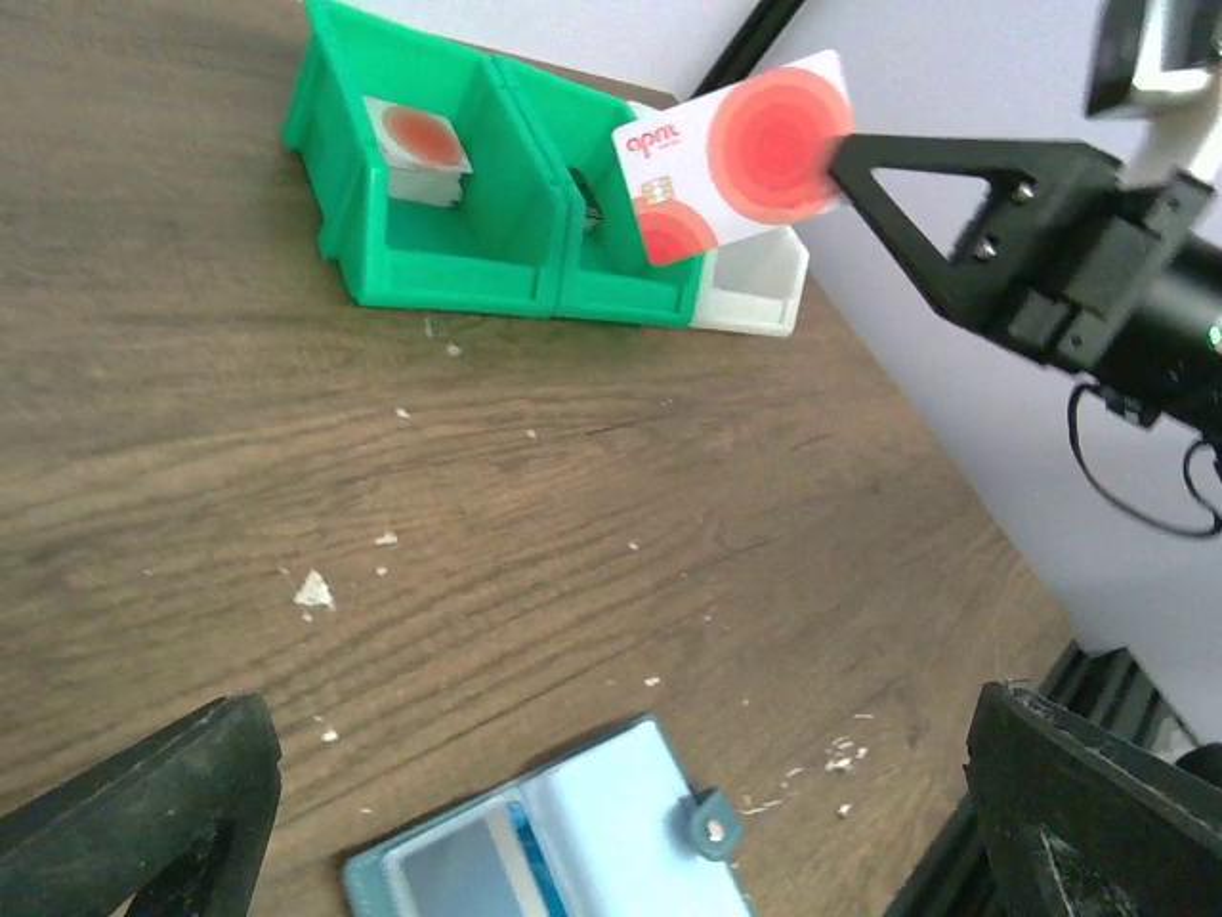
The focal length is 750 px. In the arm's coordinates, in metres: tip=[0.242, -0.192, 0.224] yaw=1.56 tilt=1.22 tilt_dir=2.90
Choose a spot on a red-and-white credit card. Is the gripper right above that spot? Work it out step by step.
Red-and-white credit card: pixel (736, 153)
Spot straight below the gripper: below the picture
Error right in the picture ~ 0.056 m
Error up in the picture ~ 0.233 m
Picture right, in the arm's axes = (cos(yaw), sin(yaw)) = (cos(1.56), sin(1.56)) = (0.011, 1.000)
Picture up, in the arm's axes = (-sin(yaw), cos(yaw)) = (-1.000, 0.011)
Move = error right * picture right + error up * picture up = 0.056 * (0.011, 1.000) + 0.233 * (-1.000, 0.011) = (-0.232, 0.059) m
Target = tip + move = (0.242, -0.192) + (-0.232, 0.059) = (0.010, -0.133) m
Distance to move = sqrt((-0.232)**2 + 0.059**2) = 0.239 m
Lined up (within 0.02 m)? 0.239 >= 0.02, so no
